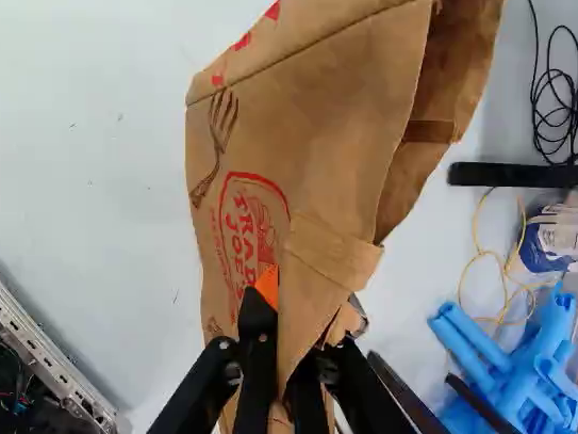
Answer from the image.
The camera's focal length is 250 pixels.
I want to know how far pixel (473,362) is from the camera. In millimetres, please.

approx. 841 millimeters

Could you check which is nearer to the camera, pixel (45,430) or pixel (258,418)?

pixel (258,418)

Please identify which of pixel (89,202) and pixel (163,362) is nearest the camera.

pixel (89,202)

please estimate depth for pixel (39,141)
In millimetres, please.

approx. 511 millimeters

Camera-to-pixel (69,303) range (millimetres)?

approx. 556 millimeters

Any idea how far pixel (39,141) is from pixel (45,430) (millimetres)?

approx. 587 millimeters

